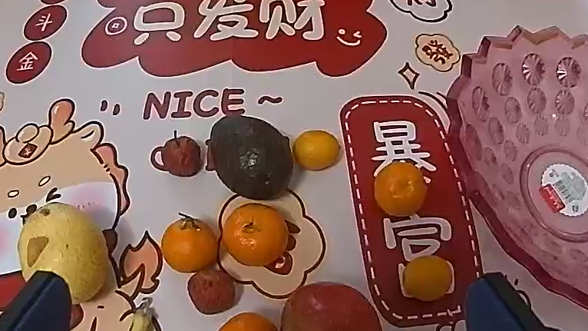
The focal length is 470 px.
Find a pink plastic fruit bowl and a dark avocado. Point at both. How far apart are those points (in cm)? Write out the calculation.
Pink plastic fruit bowl: at (583, 171), depth ~ 36.3 cm
Dark avocado: at (250, 153), depth ~ 33.8 cm
Difference in the image plane ~ 30.5 cm
Depth difference = 36.3 - 33.8 = 2.5 cm
Total distance = sqrt(difference in the image plane**2 + depth difference**2) = sqrt(30.5**2 + 2.5**2) = 30.6 cm
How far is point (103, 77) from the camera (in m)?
0.45
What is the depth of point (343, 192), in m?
0.37
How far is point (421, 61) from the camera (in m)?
0.45
